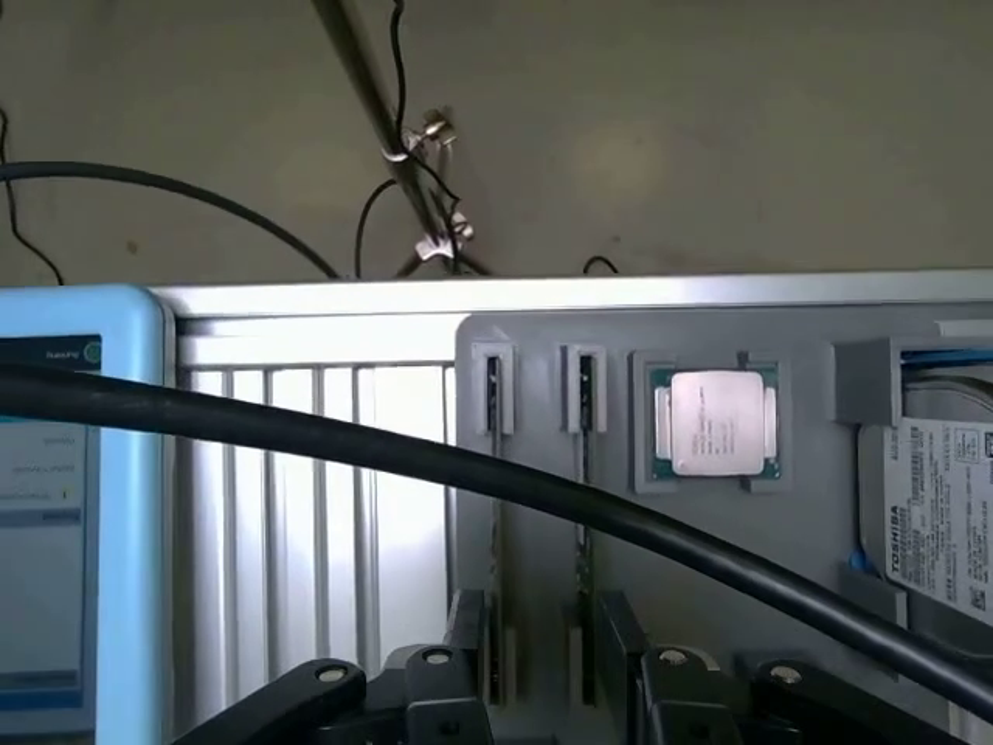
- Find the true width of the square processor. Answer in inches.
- ~1.9in
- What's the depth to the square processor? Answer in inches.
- ~9.7in
